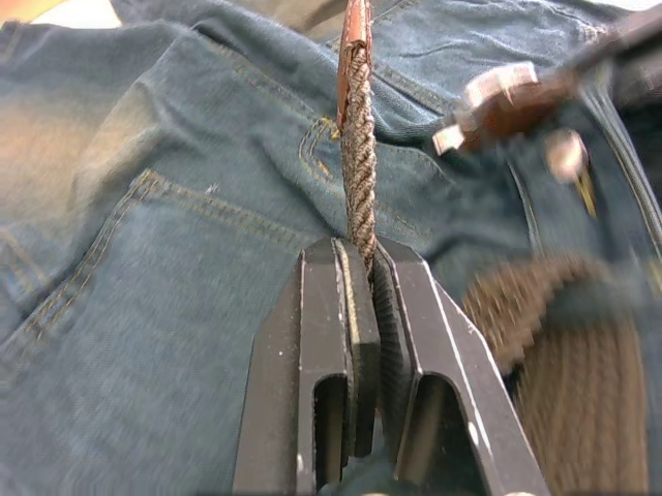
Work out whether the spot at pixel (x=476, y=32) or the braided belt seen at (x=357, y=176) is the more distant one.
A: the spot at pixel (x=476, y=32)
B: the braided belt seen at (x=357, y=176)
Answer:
A
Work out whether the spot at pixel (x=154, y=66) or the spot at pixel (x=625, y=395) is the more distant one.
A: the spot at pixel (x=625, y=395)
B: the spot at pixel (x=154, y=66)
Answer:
B
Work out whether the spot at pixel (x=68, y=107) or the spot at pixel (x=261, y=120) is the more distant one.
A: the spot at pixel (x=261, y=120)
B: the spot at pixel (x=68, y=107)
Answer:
B
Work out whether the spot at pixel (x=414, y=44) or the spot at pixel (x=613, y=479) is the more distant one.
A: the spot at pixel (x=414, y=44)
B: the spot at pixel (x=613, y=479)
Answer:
A
